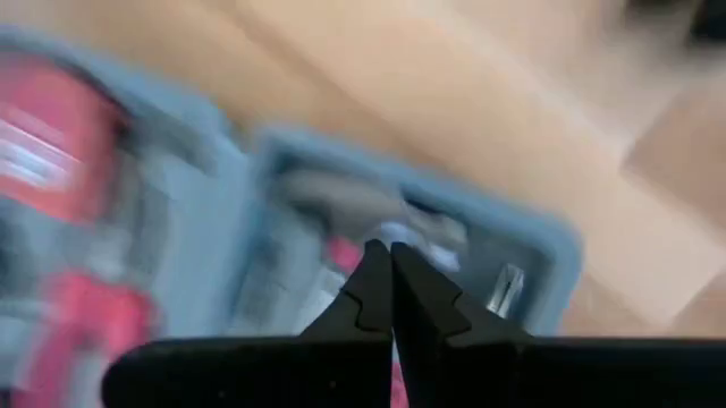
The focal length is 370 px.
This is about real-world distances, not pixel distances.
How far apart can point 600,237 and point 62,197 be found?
9.33 inches

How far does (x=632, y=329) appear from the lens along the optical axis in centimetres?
14.1

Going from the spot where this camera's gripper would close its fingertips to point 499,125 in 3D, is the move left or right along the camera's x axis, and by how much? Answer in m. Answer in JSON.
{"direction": "right", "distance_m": 0.044}

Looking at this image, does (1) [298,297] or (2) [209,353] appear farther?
(1) [298,297]

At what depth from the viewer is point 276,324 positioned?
0.548 feet

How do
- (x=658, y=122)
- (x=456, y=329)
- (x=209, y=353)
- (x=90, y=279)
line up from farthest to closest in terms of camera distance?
(x=90, y=279) → (x=658, y=122) → (x=456, y=329) → (x=209, y=353)

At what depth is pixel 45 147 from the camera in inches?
6.72

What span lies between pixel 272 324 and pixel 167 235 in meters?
0.065

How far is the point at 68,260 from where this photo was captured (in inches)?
7.23

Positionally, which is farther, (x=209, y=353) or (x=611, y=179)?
(x=611, y=179)

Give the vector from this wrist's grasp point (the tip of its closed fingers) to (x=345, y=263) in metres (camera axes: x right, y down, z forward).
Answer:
(-0.018, 0.007, 0.051)

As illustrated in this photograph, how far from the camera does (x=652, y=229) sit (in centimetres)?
13.8

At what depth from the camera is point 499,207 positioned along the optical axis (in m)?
0.148

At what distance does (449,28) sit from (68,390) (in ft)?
0.827

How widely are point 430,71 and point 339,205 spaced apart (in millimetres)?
66

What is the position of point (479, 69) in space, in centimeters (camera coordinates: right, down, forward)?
(4.6, -5.3, 14.5)

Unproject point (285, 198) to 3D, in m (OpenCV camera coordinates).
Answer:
(-0.034, -0.003, 0.163)

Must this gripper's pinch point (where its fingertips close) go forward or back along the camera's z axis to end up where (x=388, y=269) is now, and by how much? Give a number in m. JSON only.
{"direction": "back", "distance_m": 0.022}

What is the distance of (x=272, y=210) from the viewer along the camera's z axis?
16.5 cm

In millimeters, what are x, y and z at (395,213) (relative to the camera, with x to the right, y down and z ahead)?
(14, 4, 155)

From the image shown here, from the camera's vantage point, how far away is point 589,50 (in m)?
0.137

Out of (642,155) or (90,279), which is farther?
(90,279)

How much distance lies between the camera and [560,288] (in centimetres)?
14.6

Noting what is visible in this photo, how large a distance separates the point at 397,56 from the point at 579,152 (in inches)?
3.16

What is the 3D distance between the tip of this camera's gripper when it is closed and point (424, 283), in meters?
0.029

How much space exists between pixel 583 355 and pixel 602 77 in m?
0.137

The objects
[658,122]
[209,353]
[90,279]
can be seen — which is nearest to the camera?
[209,353]
